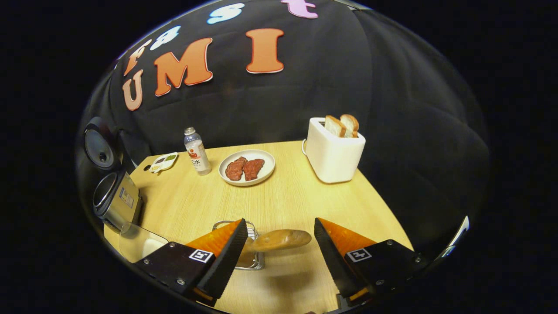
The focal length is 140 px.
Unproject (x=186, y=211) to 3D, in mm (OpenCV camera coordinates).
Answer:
(-270, 169, 309)

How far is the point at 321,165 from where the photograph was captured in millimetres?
370

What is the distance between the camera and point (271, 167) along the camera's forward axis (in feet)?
1.51

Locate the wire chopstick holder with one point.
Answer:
[250, 261]

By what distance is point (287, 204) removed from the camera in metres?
0.34

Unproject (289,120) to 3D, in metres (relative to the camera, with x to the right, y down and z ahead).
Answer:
(0.045, -0.210, 0.632)

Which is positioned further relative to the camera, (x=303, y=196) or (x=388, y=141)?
(x=388, y=141)

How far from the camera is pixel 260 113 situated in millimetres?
597

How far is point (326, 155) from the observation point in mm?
344

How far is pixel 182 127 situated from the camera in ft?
1.90

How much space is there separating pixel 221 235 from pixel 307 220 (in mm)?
235

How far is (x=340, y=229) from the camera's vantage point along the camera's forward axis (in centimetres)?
10.9

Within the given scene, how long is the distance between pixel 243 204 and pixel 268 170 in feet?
0.52

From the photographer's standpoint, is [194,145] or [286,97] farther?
[286,97]

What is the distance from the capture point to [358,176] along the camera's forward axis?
0.41 metres

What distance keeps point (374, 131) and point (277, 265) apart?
2.532 feet

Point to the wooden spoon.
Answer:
(279, 240)

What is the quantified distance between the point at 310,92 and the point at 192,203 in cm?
67.2

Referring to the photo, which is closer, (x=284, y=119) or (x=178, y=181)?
(x=178, y=181)
